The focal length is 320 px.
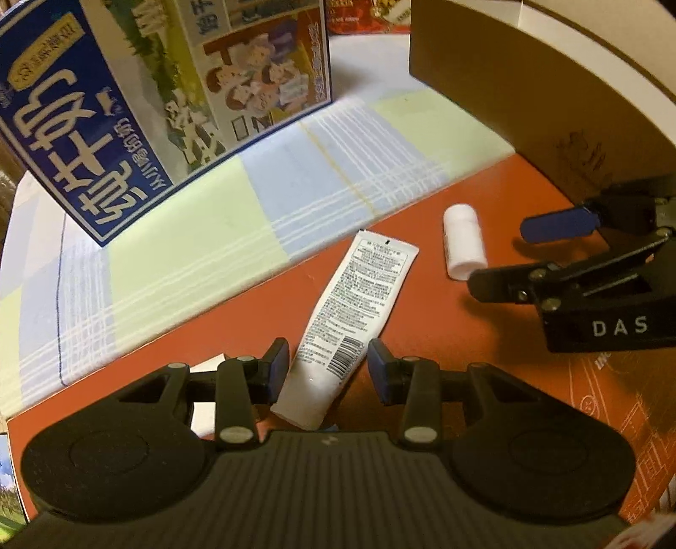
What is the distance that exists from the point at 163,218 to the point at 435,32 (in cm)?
32.8

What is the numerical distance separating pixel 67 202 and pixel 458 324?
30.2 centimetres

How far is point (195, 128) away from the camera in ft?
0.74

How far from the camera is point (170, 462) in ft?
0.15

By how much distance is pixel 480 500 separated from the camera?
3.9 cm

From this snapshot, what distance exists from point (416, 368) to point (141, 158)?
0.24 metres

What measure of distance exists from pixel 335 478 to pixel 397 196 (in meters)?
0.21

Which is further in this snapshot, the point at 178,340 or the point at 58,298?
the point at 58,298

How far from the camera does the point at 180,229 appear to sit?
0.778 ft

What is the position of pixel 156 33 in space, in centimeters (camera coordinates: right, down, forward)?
(-11.7, -15.9, 14.4)

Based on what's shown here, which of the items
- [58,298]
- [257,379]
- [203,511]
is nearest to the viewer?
[203,511]

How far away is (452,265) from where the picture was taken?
184mm

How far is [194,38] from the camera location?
16.7cm

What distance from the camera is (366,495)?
0.04m

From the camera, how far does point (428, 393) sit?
0.08m

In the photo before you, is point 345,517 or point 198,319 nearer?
point 345,517

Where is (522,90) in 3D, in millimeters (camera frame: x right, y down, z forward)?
(171, -157, 206)

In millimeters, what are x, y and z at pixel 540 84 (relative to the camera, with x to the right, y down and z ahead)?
(176, -153, 185)

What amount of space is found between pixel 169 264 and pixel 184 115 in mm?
119

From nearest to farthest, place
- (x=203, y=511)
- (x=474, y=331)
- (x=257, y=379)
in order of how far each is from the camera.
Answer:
1. (x=203, y=511)
2. (x=257, y=379)
3. (x=474, y=331)

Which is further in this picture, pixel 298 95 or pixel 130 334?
pixel 298 95

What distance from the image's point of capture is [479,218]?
22.1 cm

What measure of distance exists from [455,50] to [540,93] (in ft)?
0.34
